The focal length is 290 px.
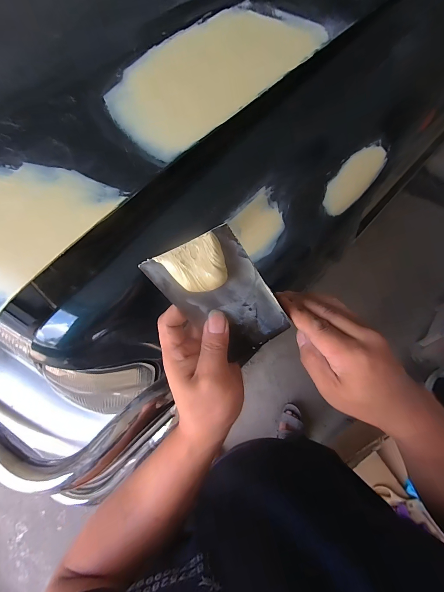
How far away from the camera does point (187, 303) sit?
247mm

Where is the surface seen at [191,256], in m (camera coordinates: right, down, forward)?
(-0.023, -0.030, 0.219)

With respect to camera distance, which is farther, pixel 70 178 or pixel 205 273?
pixel 70 178

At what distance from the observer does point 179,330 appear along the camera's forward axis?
25.8cm

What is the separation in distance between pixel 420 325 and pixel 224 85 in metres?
2.201

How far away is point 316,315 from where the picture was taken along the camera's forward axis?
25.5cm

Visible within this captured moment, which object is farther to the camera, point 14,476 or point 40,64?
point 40,64

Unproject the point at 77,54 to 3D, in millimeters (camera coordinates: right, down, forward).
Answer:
(-216, -360, 432)

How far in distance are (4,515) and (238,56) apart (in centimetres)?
181.5

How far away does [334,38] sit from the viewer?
1.510 ft

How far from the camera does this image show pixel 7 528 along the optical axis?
122.9 cm

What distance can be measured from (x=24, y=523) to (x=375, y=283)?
2533mm

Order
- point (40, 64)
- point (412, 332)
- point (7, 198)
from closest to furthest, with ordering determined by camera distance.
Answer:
point (7, 198) < point (40, 64) < point (412, 332)

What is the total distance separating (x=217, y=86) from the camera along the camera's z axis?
1.331ft

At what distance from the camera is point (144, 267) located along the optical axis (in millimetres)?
223

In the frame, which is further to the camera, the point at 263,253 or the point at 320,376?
the point at 263,253

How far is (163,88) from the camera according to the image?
0.402 metres

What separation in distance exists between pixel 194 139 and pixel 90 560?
474 mm

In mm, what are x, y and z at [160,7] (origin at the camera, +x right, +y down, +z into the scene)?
(-98, -462, 463)

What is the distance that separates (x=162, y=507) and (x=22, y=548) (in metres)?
1.473

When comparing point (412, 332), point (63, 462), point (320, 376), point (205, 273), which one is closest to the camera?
point (205, 273)

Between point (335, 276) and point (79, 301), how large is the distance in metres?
2.396

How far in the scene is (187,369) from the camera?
0.250 metres
